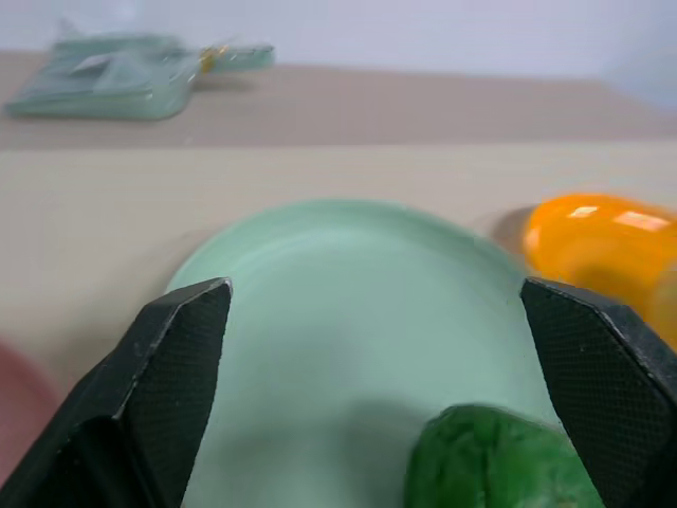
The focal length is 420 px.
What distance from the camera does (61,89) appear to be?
1.090 feet

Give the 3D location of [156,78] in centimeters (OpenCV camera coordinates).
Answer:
(-15.7, -15.3, 35.7)

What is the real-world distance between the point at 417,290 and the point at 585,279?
0.406ft

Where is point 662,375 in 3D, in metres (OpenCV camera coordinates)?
(0.048, 0.018, 0.061)

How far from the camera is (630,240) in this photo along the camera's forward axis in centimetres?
31.3

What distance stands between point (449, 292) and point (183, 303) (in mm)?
179

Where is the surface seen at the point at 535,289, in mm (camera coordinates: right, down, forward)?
(46, 8, 96)

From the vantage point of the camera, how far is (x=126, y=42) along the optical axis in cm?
40.3

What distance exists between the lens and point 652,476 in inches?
2.42

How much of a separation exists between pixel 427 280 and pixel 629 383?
0.560ft

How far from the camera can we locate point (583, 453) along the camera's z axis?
7.8 cm

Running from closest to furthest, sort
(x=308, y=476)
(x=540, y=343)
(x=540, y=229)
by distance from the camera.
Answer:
(x=540, y=343)
(x=308, y=476)
(x=540, y=229)

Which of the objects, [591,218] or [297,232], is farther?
[591,218]

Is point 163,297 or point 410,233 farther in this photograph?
point 410,233

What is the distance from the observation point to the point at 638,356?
0.210 ft

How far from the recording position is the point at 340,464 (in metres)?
0.153

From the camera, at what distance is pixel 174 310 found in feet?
0.243

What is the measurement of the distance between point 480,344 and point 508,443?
0.102 m

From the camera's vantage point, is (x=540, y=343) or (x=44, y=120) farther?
(x=44, y=120)

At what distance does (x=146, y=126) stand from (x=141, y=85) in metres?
0.042

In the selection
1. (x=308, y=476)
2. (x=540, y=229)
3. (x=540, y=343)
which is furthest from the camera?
(x=540, y=229)

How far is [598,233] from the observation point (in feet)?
1.028

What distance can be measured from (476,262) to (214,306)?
7.21 inches
